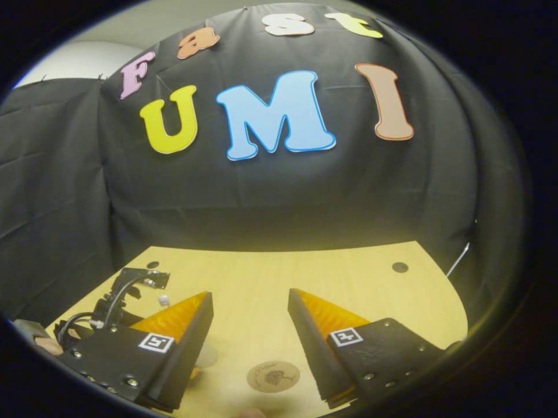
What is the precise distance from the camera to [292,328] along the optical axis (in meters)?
0.310

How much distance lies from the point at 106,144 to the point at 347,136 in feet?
3.750

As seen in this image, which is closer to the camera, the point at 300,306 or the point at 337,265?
the point at 300,306

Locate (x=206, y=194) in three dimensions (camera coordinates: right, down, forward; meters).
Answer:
(-0.277, -0.066, 0.676)

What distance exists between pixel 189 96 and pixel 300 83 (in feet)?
1.408

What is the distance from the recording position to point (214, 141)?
60.5cm

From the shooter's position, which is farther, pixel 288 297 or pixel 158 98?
pixel 158 98

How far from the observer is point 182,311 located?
97mm

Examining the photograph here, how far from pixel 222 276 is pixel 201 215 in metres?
0.319

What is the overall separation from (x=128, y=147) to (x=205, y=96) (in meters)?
0.490

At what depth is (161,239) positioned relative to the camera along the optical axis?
2.540 ft

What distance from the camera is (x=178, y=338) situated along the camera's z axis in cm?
6.4

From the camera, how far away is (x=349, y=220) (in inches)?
22.64

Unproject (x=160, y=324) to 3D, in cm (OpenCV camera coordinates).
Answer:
(-6.7, 8.0, 7.5)

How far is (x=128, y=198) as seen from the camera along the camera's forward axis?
719 mm

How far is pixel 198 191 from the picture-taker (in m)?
0.678

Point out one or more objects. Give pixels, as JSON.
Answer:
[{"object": "coaster", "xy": [272, 376]}, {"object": "toothbrush", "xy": [163, 300]}]

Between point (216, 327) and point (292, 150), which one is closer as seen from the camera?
point (216, 327)
